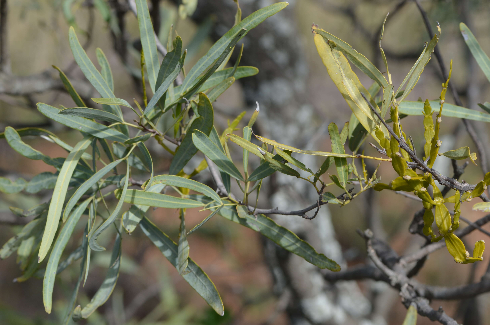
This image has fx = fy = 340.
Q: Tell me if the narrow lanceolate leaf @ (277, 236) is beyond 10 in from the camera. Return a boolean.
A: false
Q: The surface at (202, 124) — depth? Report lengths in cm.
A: 16.7 cm
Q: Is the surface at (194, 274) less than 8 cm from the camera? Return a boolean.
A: false
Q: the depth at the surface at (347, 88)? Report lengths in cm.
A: 14.0 cm
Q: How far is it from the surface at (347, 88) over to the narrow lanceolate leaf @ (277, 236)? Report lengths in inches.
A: 3.4 in
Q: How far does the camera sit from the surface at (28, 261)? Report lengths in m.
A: 0.214 m
